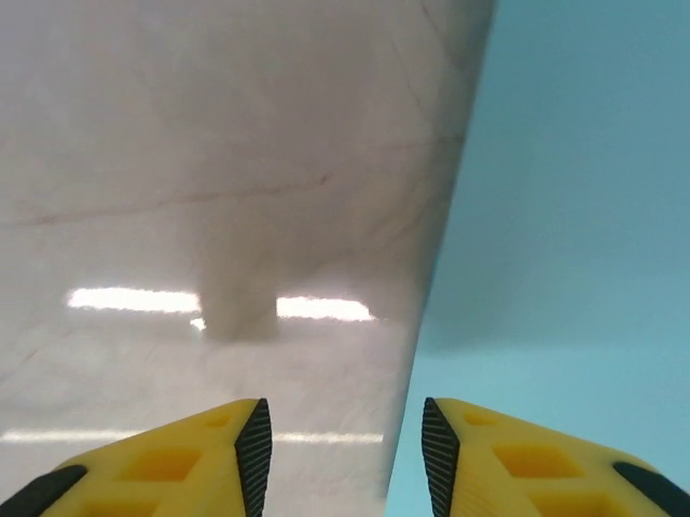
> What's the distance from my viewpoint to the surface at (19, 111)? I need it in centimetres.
8.2 cm.
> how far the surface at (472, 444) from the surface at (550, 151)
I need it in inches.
2.6 in.
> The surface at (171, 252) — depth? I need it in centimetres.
9.7 cm.
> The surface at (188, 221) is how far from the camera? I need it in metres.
0.094 m.
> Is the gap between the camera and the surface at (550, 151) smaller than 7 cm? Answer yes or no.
No.
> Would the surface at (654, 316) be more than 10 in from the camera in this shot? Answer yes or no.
No.
